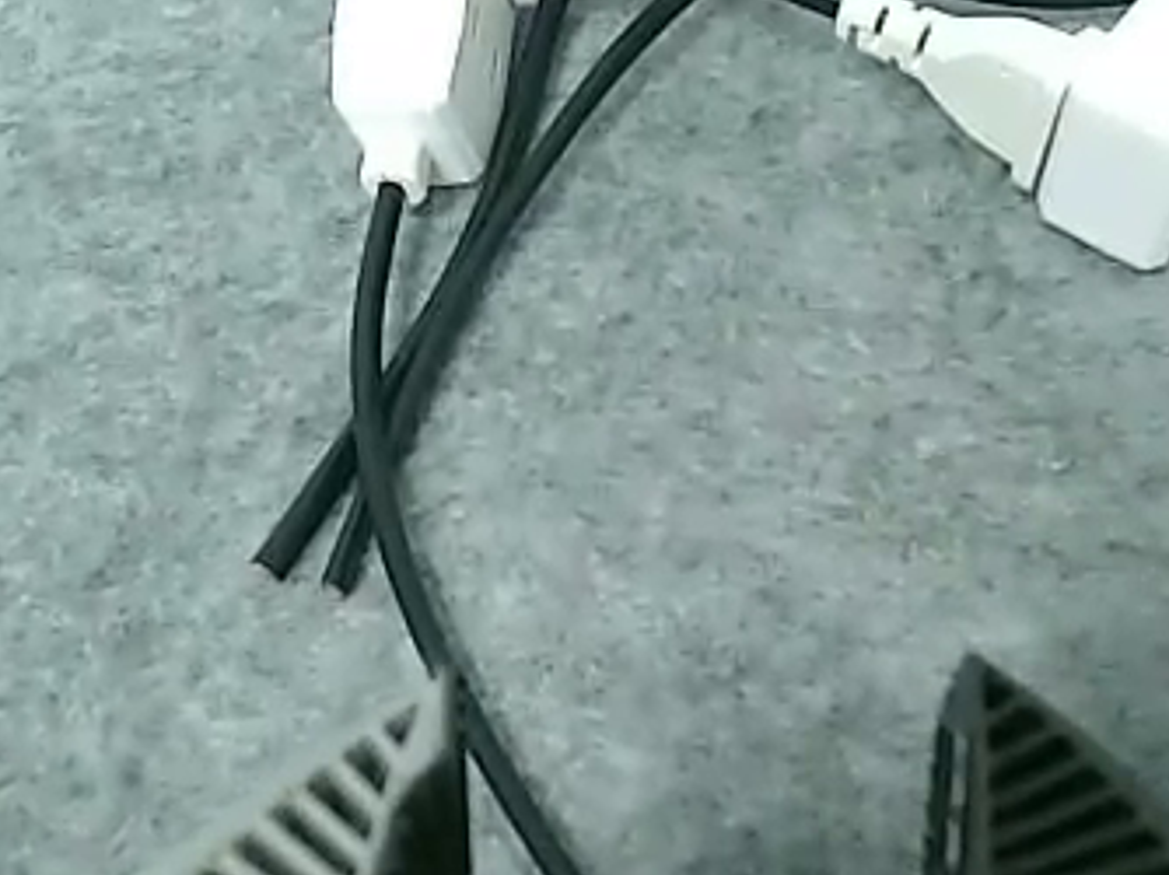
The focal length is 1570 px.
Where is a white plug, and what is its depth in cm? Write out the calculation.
Pixel: (421, 5)
Edge pixels: (334, 14), (512, 25)
Size in the image = √((512 − 334)² + (25 − 14)²) = 178 px
Actual size ≈ 2.9 cm
Depth = focal length × actual size ÷ size in the image = 1570 × 2.9 ÷ 178 = 25.6 cm
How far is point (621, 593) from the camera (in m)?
0.213
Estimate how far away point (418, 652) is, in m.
0.208
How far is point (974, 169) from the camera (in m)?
0.245
